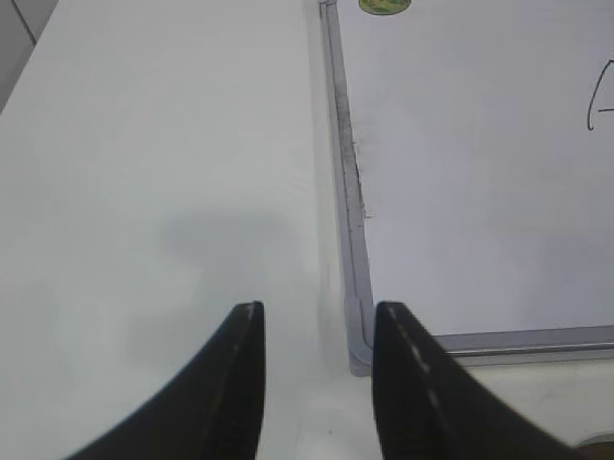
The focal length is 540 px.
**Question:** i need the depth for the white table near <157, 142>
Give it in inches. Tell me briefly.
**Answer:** The white table near <157, 142> sits 18.7 in from the camera.

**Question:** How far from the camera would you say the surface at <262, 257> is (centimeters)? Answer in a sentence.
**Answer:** The camera is separated from the surface at <262, 257> by 39.4 cm.

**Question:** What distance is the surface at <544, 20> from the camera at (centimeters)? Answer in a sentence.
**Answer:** In camera coordinates, the surface at <544, 20> has a depth of 52.9 cm.

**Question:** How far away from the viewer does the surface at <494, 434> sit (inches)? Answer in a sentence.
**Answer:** The distance between the lens and the surface at <494, 434> is 2.8 in.

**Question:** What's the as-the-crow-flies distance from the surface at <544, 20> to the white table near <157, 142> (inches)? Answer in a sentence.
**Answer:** In the real scene, the surface at <544, 20> and the white table near <157, 142> are separated by 15.6 in, point to point.

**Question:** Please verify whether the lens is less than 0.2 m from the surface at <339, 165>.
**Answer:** No

